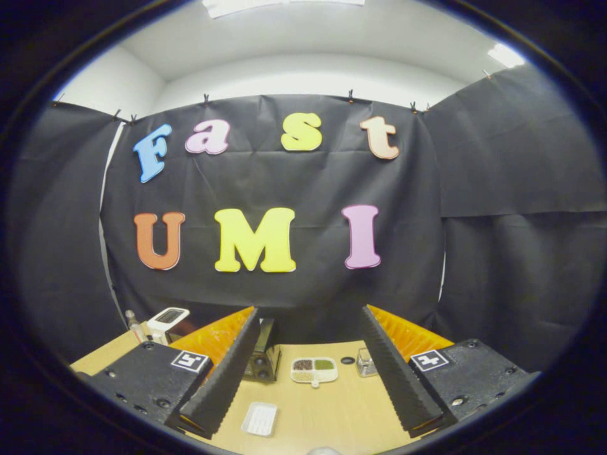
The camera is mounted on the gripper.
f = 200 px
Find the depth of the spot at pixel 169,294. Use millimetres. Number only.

777

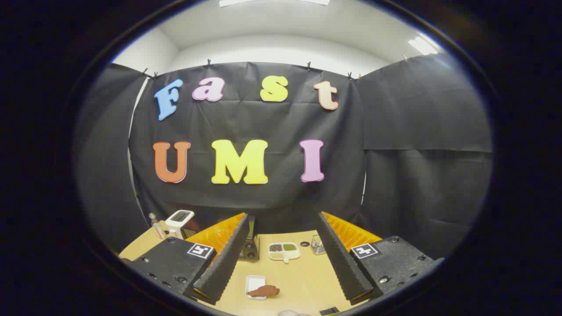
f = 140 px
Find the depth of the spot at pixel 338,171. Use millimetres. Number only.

920

